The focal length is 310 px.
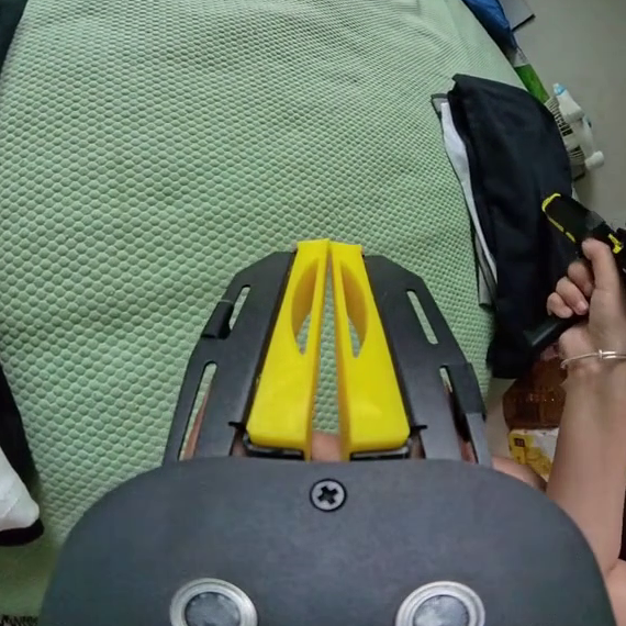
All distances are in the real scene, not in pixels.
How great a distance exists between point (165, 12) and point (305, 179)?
25.1cm

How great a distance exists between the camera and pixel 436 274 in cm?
33.2

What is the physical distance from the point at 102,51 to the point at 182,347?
278 mm

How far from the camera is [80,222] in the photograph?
0.603 ft

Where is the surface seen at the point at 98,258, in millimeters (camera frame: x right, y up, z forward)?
(-157, 33, 193)

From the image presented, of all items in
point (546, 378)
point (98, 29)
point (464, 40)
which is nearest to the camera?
point (98, 29)

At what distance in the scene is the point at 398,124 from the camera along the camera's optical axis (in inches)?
13.10

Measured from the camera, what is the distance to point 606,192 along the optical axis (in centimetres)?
72.8

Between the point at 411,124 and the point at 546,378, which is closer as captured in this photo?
the point at 411,124

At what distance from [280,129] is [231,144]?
56 millimetres

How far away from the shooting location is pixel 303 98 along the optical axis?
27.7 cm

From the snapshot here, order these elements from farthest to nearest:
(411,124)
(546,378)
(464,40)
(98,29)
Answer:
(546,378)
(464,40)
(411,124)
(98,29)

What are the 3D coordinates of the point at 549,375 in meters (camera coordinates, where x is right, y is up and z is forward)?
(0.945, -0.290, 1.024)

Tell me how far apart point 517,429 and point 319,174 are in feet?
4.888

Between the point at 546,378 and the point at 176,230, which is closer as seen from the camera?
the point at 176,230

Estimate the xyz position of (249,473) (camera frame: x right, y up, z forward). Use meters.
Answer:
(-0.012, -0.032, 0.056)

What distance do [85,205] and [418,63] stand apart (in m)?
0.529

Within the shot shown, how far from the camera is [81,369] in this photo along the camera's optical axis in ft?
0.612

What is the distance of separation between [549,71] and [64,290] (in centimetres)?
148.9

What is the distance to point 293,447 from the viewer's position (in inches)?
2.71

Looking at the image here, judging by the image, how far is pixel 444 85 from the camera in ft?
1.336

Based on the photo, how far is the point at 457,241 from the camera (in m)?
0.353
